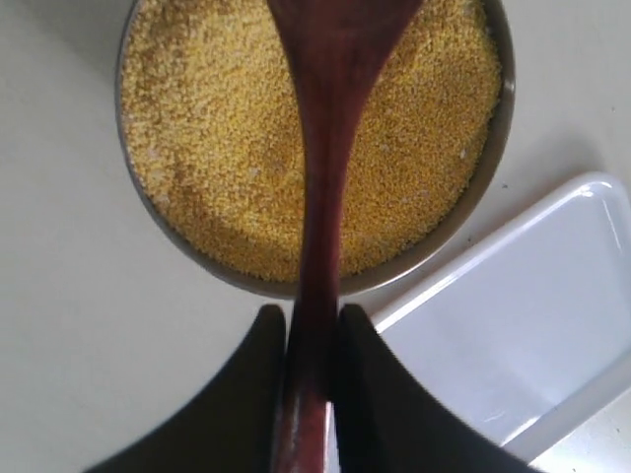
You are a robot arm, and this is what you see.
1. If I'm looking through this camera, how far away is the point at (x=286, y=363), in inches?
approximately 4.0 in
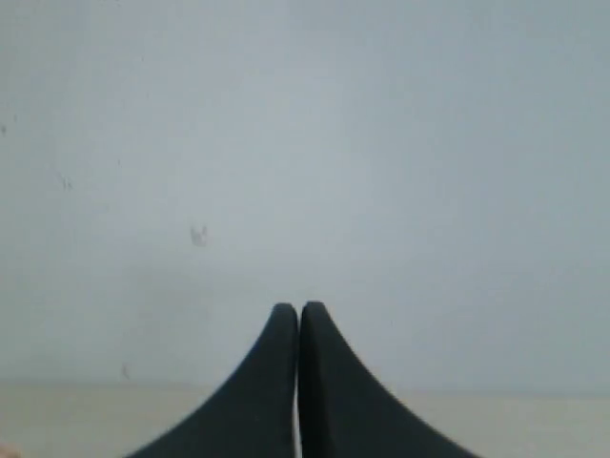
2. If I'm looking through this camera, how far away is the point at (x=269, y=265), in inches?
approximately 26.6 in
